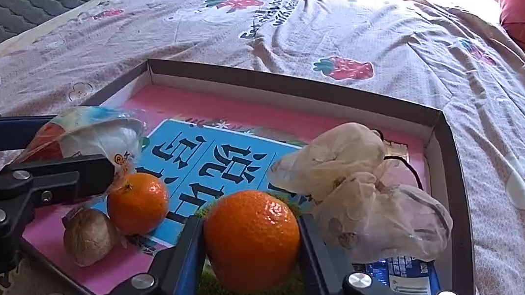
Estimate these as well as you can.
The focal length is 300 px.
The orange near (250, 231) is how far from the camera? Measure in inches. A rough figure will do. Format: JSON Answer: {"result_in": 4}
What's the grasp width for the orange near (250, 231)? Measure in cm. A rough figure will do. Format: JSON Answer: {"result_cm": 3}
